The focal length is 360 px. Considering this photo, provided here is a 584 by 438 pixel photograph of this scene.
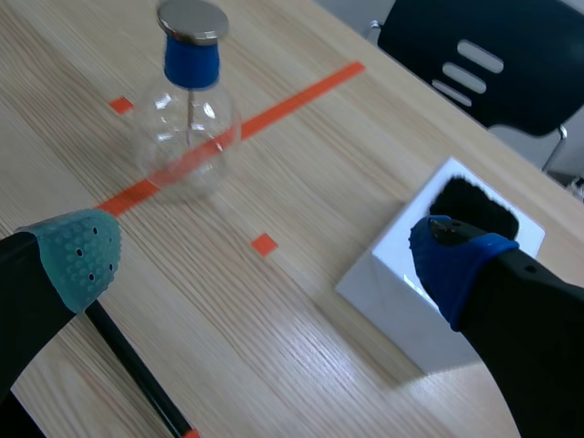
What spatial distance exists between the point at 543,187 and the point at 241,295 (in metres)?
0.45

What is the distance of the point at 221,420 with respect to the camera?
0.26m

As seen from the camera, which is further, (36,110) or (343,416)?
(36,110)

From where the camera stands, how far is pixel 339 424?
27.5 cm

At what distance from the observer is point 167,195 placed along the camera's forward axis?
33.8 cm

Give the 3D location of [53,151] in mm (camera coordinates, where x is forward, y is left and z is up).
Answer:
(331, 229, 62)

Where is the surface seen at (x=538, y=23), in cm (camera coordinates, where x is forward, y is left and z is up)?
(71.1, -48.7, 39.2)

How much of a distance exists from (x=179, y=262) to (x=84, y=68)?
0.844 ft

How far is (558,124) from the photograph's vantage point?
75.8cm

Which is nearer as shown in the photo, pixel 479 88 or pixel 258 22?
pixel 258 22

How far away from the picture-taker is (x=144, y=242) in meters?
0.31

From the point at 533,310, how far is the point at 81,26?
0.53 metres

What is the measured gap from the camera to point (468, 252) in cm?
8.8

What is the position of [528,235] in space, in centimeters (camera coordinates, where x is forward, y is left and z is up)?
(31.1, -20.3, -1.6)

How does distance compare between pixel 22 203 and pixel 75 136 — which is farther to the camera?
pixel 75 136

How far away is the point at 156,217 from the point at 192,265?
0.06 meters

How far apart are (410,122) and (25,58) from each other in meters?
0.46

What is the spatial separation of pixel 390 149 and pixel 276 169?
0.16 m

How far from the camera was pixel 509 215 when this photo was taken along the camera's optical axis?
31.3 centimetres

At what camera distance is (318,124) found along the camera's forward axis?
441 mm

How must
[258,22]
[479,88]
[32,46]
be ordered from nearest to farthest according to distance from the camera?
[32,46], [258,22], [479,88]

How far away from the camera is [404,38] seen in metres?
0.80

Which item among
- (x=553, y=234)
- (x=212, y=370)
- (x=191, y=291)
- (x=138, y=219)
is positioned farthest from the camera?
(x=553, y=234)
